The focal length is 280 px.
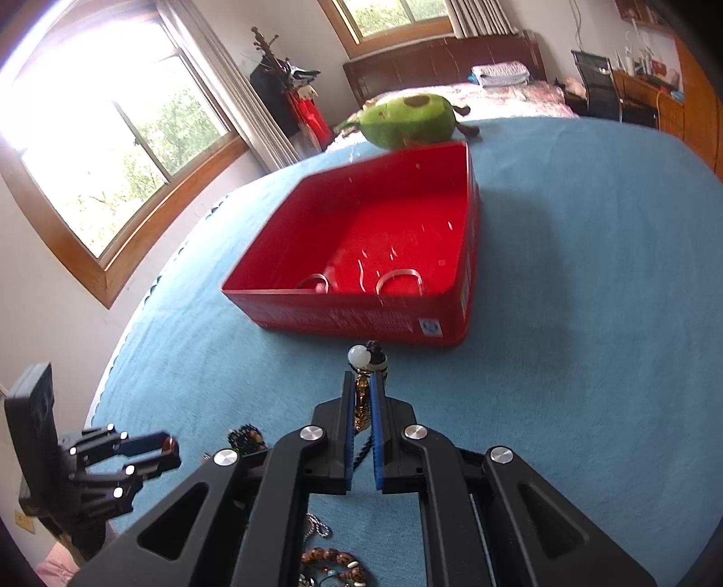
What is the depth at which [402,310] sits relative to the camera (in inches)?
7.40

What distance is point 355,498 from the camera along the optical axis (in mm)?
166

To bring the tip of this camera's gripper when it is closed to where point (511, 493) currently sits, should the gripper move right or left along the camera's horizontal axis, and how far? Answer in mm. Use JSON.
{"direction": "right", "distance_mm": 35}

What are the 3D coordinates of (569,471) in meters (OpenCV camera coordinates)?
(0.134, 0.106, 0.117)

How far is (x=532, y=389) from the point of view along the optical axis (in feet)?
0.534

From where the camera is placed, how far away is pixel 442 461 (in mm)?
63

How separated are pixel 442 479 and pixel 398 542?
139 mm

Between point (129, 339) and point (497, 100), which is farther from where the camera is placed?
point (497, 100)

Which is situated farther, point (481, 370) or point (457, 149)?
point (457, 149)

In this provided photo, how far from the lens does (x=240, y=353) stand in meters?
0.305

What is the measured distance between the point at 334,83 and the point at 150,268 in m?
2.284

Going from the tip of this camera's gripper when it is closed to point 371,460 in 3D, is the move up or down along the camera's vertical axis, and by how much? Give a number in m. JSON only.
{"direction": "down", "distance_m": 0.074}

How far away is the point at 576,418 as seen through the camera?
0.134 metres

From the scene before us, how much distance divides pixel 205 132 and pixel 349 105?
140.4cm

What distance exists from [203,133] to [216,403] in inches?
79.97

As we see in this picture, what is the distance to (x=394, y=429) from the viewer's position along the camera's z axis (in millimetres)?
82

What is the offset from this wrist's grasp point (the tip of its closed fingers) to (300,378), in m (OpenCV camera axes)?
(-0.058, 0.029, 0.121)

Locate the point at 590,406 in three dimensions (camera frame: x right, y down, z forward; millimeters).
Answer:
(159, 68, 133)

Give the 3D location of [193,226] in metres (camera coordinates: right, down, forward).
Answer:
(-1.004, -0.486, 1.392)

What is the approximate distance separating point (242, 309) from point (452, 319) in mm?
222

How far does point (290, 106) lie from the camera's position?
6.011 feet

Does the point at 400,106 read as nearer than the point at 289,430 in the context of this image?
No

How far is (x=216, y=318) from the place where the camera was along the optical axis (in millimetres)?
373

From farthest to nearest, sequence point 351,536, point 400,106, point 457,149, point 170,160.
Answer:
point 170,160 > point 400,106 > point 457,149 > point 351,536

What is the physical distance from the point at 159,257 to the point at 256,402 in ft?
4.678

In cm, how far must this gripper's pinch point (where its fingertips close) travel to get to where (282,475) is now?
7.3

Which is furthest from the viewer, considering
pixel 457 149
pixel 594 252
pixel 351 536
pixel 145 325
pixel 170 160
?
pixel 170 160
